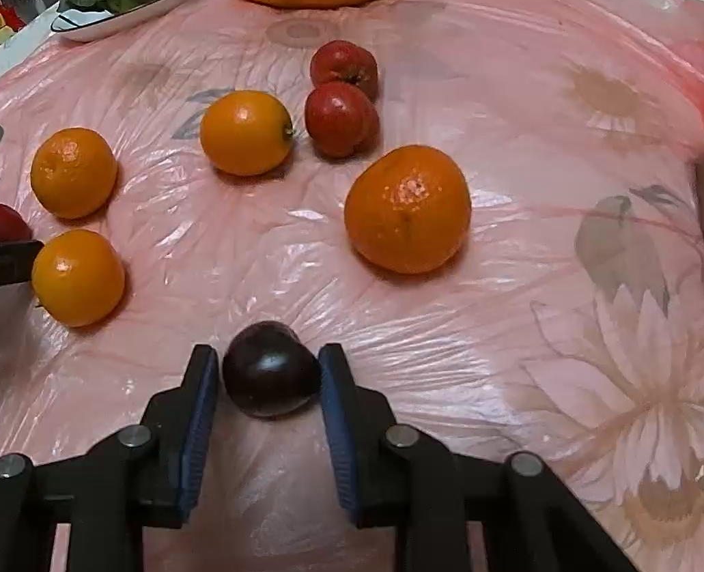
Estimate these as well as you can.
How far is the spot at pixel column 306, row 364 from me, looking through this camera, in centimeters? 11.4 cm
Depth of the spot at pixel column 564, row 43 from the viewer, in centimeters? 22.1 cm
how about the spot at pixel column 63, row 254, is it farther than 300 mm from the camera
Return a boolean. false
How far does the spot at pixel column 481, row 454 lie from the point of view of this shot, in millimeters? 108 mm
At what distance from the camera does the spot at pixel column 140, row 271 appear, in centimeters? 15.0 cm
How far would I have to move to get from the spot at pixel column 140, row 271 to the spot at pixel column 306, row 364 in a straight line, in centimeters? 8.3 cm
